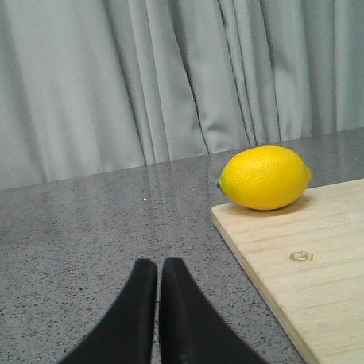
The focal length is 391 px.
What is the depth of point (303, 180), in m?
0.384
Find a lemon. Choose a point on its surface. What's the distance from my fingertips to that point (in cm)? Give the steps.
Where the fingertips would meet: pixel (158, 285), depth ≈ 11.6 cm
Lemon: pixel (265, 176), depth ≈ 37.3 cm
Forward = object depth - fingertip depth = 37.3 - 11.6 = 25.7 cm
Right of the fingertips ≈ 10.2 cm
Down from the fingertips ≈ -3.1 cm
Distance = √(forward² + right² + down²) = √(25.7² + 10.2² + (-3.1)²) = 27.8 cm
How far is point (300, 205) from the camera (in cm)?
40.5
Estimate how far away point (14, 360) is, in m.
0.271
